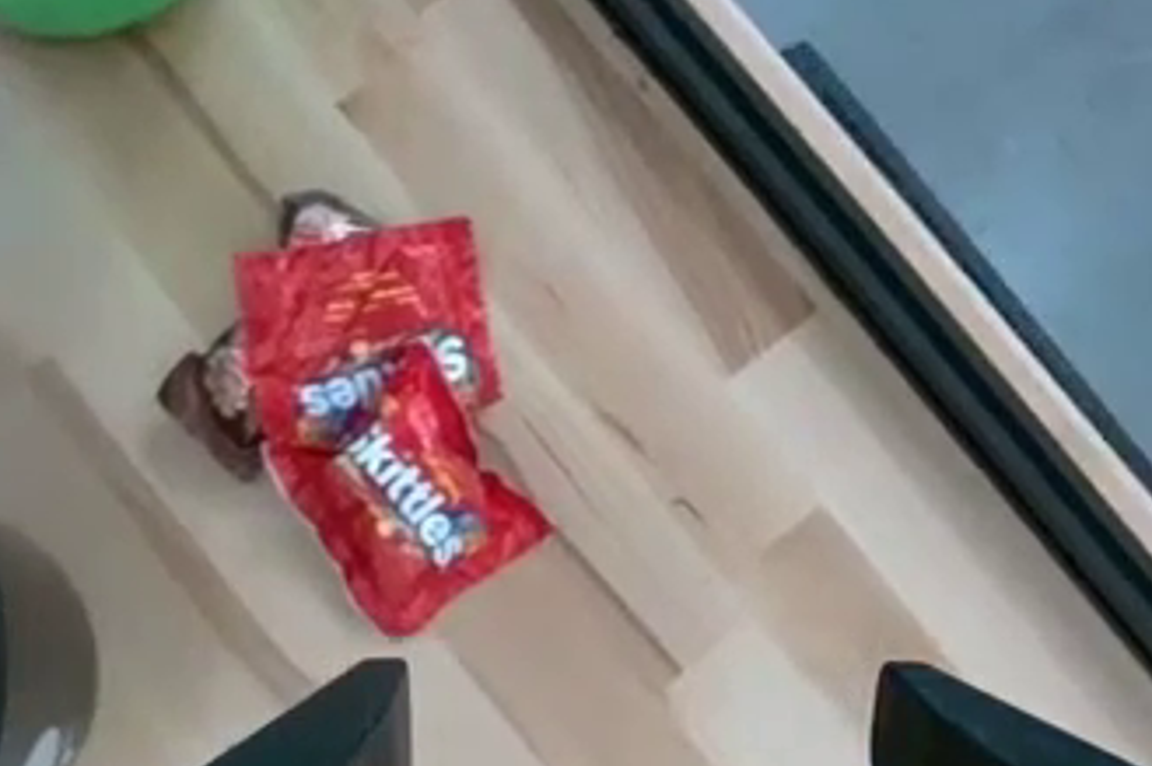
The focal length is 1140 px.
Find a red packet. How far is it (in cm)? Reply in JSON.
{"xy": [418, 519], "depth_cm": 37.0}
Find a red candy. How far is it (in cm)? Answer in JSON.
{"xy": [365, 295], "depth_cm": 37.7}
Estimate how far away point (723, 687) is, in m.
0.39
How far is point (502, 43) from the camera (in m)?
0.41
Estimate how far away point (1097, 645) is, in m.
0.40
